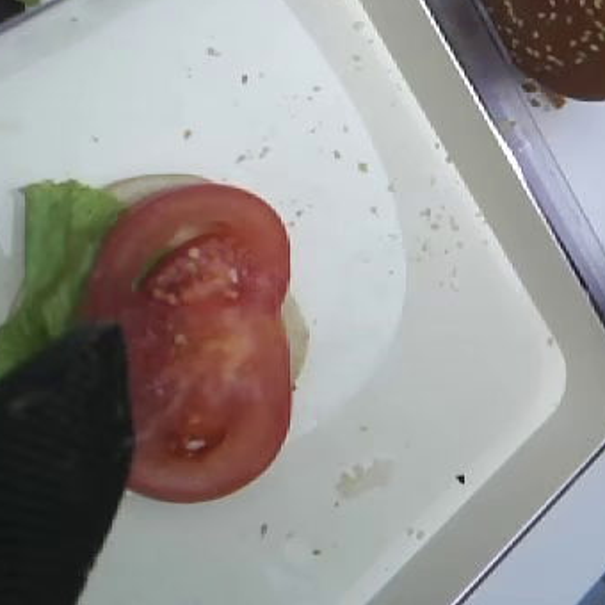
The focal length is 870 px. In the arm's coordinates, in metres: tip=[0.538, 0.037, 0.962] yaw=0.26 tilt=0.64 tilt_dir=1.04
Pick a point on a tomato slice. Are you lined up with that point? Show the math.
Tomato slice: at (210, 367)
Going straight down, the gripper lands at: (165, 306)
Error right in the picture ≈ 0.012 m
Error up in the picture ≈ -0.018 m
Picture right, in the arm's axes = (cos(yaw), sin(yaw)) = (cos(0.26), sin(0.26)) = (0.966, 0.257)
Picture up, in the arm's axes = (-sin(yaw), cos(yaw)) = (-0.257, 0.966)
Move = error right * picture right + error up * picture up = 0.012 * (0.966, 0.257) + (-0.018) * (-0.257, 0.966) = (0.016, -0.014) m
New position = tip + move = (0.538, 0.037) + (0.016, -0.014) = (0.554, 0.023) m
Length of the move = sqrt(0.016^2 + (-0.014)^2) = 0.021 m
Lined up (within 0.02 m)? 0.021 >= 0.02, so no
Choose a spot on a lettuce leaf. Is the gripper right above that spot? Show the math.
Lettuce leaf: at (72, 216)
Going straight down, the gripper lands at: (165, 306)
Error right in the picture ≈ -0.026 m
Error up in the picture ≈ 0.027 m
Picture right, in the arm's axes = (cos(yaw), sin(yaw)) = (cos(0.26), sin(0.26)) = (0.966, 0.257)
Picture up, in the arm's axes = (-sin(yaw), cos(yaw)) = (-0.257, 0.966)
Move = error right * picture right + error up * picture up = -0.026 * (0.966, 0.257) + 0.027 * (-0.257, 0.966) = (-0.032, 0.019) m
New position = tip + move = (0.538, 0.037) + (-0.032, 0.019) = (0.506, 0.056) m
Length of the move = sqrt((-0.032)^2 + 0.019^2) = 0.037 m
Lined up (within 0.02 m)? 0.037 >= 0.02, so no
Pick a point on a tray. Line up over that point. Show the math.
Tray: at (459, 390)
Going straight down, the gripper lands at: (165, 306)
Error right in the picture ≈ 0.114 m
Error up in the picture ≈ -0.039 m
Picture right, in the arm's axes = (cos(yaw), sin(yaw)) = (cos(0.26), sin(0.26)) = (0.966, 0.257)
Picture up, in the arm's axes = (-sin(yaw), cos(yaw)) = (-0.257, 0.966)
Move = error right * picture right + error up * picture up = 0.114 * (0.966, 0.257) + (-0.039) * (-0.257, 0.966) = (0.120, -0.008) m
New position = tip + move = (0.538, 0.037) + (0.120, -0.008) = (0.658, 0.029) m
Length of the move = sqrt(0.120^2 + (-0.008)^2) = 0.120 m
Lined up before the move (within 0.02 m)? 0.120 >= 0.02, so no
